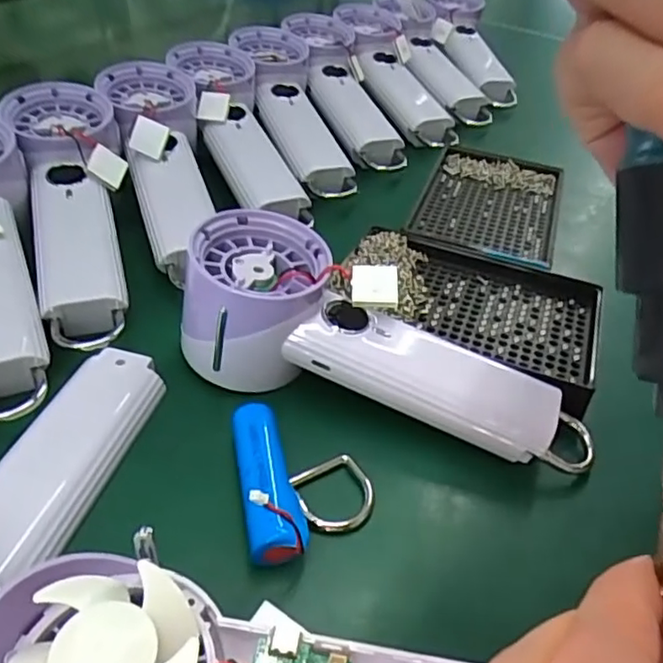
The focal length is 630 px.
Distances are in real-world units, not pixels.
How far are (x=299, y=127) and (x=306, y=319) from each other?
0.819 ft

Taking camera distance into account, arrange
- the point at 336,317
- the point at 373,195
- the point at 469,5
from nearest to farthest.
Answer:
1. the point at 336,317
2. the point at 373,195
3. the point at 469,5

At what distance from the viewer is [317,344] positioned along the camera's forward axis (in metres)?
0.274

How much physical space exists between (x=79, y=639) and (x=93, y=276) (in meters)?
0.194

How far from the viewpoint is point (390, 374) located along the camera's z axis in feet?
0.881

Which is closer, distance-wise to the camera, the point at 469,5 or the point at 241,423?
the point at 241,423

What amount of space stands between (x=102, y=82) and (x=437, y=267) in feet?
0.818

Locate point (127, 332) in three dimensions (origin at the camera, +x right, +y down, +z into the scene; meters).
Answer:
(-0.100, 0.001, 0.311)

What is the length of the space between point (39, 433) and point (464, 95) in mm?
482

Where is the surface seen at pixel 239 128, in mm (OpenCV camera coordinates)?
(-63, -139, 435)

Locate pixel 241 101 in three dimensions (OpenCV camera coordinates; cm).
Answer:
(-6.3, -16.2, 44.7)

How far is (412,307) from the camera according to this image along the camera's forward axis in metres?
0.331

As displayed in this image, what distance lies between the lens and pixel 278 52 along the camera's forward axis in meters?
0.507

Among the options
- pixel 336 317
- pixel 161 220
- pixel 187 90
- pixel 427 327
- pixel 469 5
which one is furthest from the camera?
pixel 469 5

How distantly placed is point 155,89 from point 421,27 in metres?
0.314

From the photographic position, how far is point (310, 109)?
0.484 m

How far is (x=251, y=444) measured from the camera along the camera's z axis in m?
0.252

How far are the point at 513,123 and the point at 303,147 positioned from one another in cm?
24.1

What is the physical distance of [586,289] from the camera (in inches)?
13.78

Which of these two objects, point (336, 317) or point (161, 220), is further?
point (161, 220)

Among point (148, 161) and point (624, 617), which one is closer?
point (624, 617)

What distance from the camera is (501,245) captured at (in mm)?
399

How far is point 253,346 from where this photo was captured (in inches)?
10.82
